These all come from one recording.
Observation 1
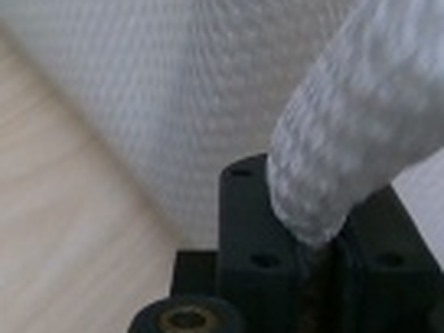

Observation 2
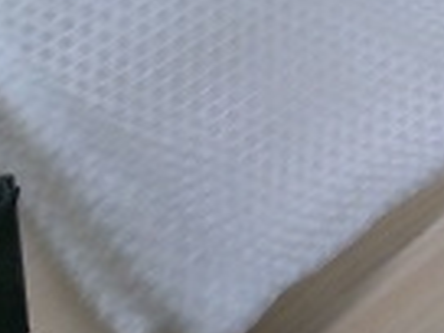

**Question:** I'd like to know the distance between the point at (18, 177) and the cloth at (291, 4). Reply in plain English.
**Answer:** The actual distance between the point at (18, 177) and the cloth at (291, 4) is close to 8.0 centimeters.

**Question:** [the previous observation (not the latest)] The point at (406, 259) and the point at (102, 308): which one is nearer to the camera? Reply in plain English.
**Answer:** Between the point at (406, 259) and the point at (102, 308), the one that comes first in depth is the point at (406, 259).

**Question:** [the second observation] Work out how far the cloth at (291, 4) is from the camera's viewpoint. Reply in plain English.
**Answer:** The distance between the camera and the cloth at (291, 4) comes out to 18.2 centimeters.

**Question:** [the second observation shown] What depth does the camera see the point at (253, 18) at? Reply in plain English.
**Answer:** The point at (253, 18) sits 17.9 centimeters from the camera.

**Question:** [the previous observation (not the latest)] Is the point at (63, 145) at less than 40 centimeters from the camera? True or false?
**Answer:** True.

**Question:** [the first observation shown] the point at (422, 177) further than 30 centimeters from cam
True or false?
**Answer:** False.

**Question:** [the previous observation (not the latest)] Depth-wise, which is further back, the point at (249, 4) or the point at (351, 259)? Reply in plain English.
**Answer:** For the point at (249, 4) versus the point at (351, 259), the deeper object is the point at (249, 4).

